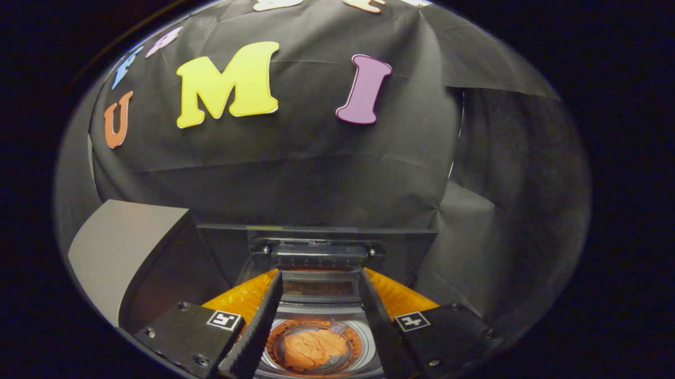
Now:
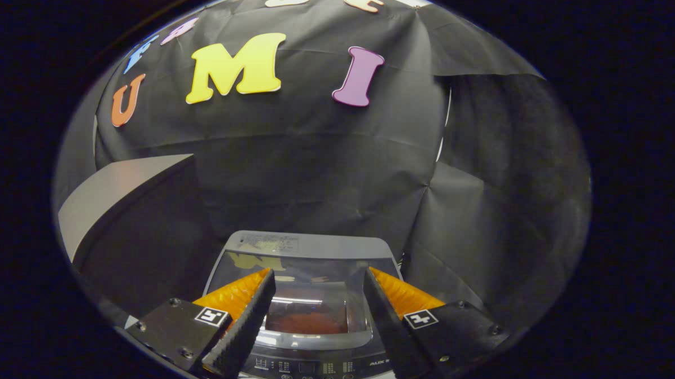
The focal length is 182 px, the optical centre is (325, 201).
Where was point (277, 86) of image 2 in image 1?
[274, 107]
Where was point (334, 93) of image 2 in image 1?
[339, 111]
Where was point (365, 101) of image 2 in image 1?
[372, 118]
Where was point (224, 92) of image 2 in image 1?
[216, 115]
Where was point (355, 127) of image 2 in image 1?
[361, 147]
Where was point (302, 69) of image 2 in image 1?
[301, 84]
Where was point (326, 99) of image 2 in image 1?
[330, 118]
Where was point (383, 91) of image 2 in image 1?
[391, 104]
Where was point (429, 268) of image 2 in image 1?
[435, 287]
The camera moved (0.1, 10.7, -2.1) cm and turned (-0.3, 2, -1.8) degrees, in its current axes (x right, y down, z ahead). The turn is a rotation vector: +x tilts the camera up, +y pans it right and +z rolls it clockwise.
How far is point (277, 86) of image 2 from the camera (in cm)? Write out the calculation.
Same point in image 1: (274, 107)
Lens distortion: too large to triangulate
Depth: about 47.5 cm
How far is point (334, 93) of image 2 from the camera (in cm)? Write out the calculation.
Same point in image 1: (339, 111)
Lens distortion: too large to triangulate
Depth: about 53.4 cm
